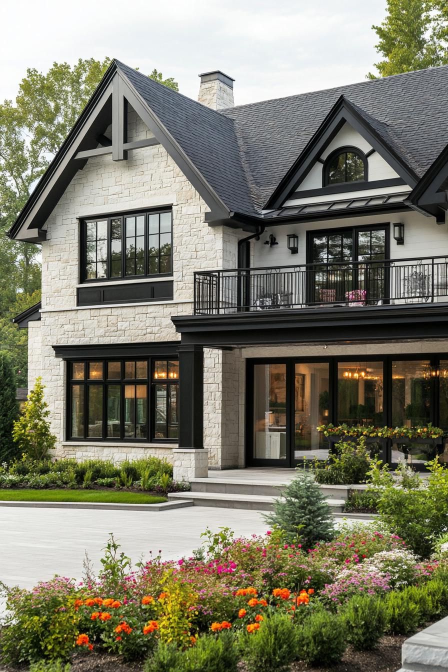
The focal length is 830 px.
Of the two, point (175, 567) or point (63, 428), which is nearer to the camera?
point (175, 567)

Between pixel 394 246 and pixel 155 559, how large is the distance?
12372 millimetres

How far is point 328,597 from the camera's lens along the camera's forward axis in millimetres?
6637

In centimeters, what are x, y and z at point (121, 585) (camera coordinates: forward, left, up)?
(660, 81, -198)

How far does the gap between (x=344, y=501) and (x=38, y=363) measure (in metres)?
10.8

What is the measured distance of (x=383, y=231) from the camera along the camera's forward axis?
18.3 meters

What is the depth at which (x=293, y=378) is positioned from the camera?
19250 millimetres

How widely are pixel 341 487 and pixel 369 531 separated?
6.52m

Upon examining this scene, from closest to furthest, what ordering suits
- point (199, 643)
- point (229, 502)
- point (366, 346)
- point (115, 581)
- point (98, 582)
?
point (199, 643) → point (115, 581) → point (98, 582) → point (229, 502) → point (366, 346)

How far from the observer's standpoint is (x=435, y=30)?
35125mm

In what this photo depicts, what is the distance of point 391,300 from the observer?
17.2m

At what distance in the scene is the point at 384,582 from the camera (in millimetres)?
6719

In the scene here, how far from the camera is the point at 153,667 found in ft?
16.5

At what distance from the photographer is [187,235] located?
19.3 meters

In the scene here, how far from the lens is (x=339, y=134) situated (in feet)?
61.5

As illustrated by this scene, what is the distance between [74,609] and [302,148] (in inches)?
672

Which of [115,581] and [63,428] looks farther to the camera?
[63,428]

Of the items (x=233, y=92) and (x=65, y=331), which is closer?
(x=65, y=331)

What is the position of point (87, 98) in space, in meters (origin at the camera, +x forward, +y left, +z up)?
(40.50, 6.63, 11.57)

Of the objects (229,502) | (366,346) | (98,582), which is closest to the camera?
(98,582)

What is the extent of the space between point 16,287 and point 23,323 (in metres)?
21.1

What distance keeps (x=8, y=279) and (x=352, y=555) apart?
37.9m

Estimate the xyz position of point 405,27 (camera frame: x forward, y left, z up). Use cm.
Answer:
(3509, -766, 1300)
